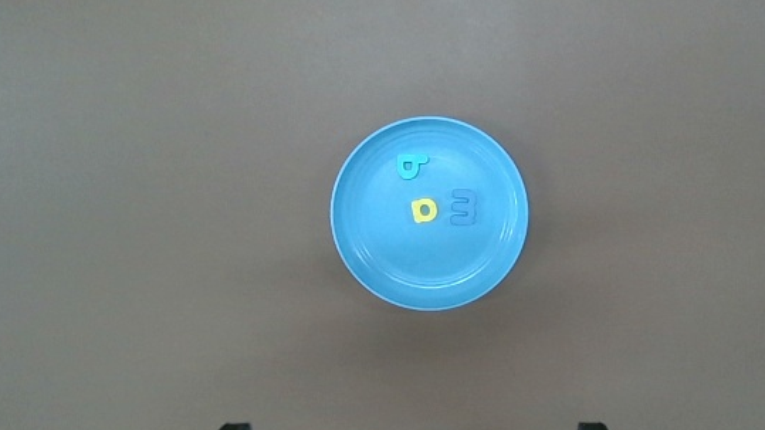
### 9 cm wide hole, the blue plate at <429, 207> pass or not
Nope

